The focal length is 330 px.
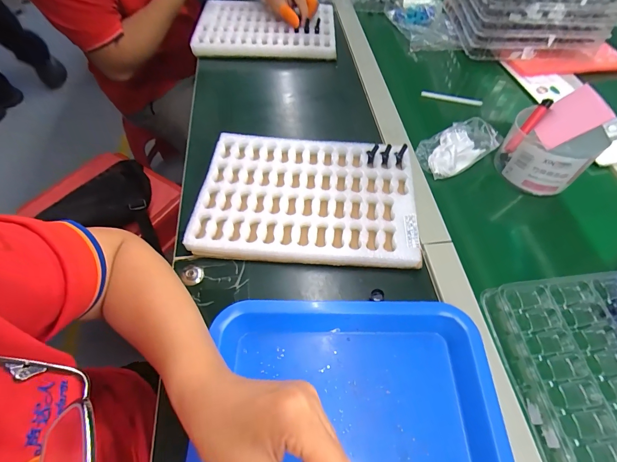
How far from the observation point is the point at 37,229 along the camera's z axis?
0.268m

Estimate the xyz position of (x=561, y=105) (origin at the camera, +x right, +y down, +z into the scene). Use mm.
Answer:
(342, -169, 433)

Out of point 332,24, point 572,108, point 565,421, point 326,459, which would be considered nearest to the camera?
point 326,459

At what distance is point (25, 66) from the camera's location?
174.2cm

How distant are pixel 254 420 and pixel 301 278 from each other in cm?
21.4

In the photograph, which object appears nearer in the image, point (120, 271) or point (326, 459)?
point (326, 459)

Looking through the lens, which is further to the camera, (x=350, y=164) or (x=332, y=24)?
(x=332, y=24)

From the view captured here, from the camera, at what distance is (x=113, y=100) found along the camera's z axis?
3.006ft

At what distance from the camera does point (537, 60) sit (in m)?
0.628

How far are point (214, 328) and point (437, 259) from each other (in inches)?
11.48

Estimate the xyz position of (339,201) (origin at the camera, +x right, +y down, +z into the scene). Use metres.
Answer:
(0.041, -0.038, 0.431)

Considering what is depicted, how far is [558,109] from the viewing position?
434 mm

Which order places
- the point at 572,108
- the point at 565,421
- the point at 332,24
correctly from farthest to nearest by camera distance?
1. the point at 332,24
2. the point at 572,108
3. the point at 565,421

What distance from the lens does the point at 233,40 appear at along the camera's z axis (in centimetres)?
62.3

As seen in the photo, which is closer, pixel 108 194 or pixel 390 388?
pixel 390 388

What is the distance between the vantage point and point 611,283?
347 mm

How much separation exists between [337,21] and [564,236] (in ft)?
1.897

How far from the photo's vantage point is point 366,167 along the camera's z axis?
448 mm

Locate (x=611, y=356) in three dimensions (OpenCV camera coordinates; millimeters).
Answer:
(297, 123, 309)

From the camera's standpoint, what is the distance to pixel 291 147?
0.470 m

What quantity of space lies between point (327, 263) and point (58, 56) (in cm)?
205.2

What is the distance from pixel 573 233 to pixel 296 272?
1.478 ft

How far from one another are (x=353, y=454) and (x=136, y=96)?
868 mm
